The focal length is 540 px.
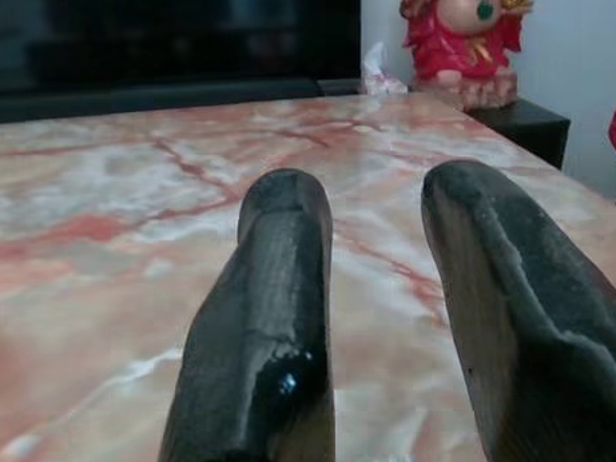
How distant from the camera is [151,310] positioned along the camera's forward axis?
0.32 m

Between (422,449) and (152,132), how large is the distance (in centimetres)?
53.9

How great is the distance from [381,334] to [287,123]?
1.398 ft

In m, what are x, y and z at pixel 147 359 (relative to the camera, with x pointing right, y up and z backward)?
(-0.084, -0.067, -0.284)

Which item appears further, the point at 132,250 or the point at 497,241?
the point at 132,250

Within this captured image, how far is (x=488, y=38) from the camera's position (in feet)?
4.22

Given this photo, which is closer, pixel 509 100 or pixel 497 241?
pixel 497 241

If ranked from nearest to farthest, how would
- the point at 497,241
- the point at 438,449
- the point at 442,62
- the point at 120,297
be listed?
the point at 497,241 → the point at 438,449 → the point at 120,297 → the point at 442,62

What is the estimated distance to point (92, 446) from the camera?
0.24 metres

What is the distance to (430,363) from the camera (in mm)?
271

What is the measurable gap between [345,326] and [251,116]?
46.8 centimetres

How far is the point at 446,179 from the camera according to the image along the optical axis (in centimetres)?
9.0

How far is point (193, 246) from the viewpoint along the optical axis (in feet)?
1.28

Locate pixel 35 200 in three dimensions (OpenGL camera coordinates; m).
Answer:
(-0.244, 0.028, -0.481)

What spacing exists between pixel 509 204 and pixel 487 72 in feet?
4.38

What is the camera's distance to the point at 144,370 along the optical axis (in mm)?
277

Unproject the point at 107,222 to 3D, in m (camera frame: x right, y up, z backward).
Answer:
(-0.162, 0.008, -0.434)

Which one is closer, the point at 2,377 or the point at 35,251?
the point at 2,377

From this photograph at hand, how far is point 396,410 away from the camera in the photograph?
24.5 centimetres

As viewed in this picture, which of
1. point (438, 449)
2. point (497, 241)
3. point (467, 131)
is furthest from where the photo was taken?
point (467, 131)

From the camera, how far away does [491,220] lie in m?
0.07

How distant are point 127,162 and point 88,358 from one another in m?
0.32

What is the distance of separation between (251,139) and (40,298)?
12.94 inches
